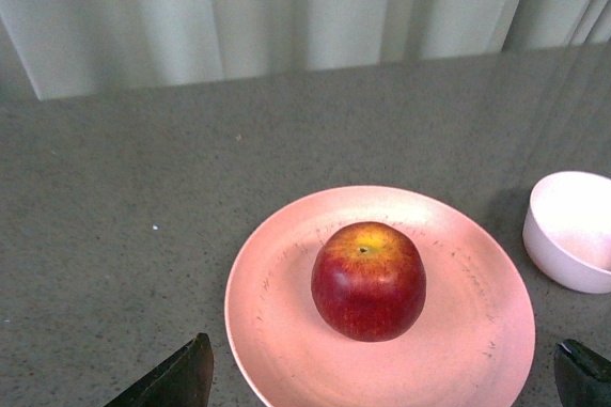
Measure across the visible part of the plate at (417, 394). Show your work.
Actual span ≈ 21.5 cm
Edge pixels: (225, 322), (533, 322)
Span in the image = 533 - 225 = 308 px
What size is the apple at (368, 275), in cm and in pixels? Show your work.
Actual span ≈ 8.0 cm
Edge pixels: (368, 221), (368, 341)
Span in the image = 341 - 221 = 120 px
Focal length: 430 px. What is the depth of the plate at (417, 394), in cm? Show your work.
Depth = focal length * actual span / span in the image = 430 * 21.5 / 308 = 30.0 cm
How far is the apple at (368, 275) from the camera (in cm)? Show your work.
Depth = focal length * actual span / span in the image = 430 * 8.0 / 120 = 28.7 cm
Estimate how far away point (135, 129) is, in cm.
45.7
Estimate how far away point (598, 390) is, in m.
0.085
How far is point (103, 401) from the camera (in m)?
0.273
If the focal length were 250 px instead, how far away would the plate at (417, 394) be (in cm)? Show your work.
Depth = focal length * actual span / span in the image = 250 * 21.5 / 308 = 17.5 cm
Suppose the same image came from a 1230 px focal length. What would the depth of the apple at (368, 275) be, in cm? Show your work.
Depth = focal length * actual span / span in the image = 1230 * 8.0 / 120 = 82.0 cm
